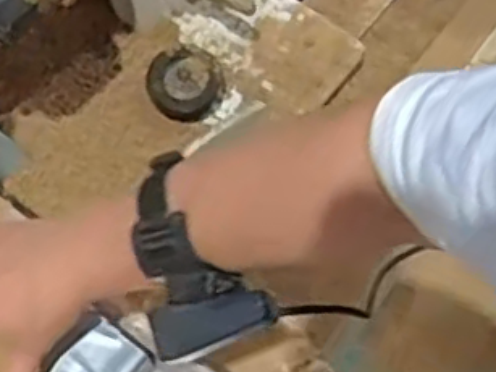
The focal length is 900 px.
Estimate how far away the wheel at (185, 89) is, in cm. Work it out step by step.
Endpoints: (145, 84), (224, 84)
True size ≈ 8.3 cm
Apparent size = 224 − 145 = 79 px
Distance from the camera = focal length × true size / apparent size = 900 × 8.3 / 79 = 94.6 cm
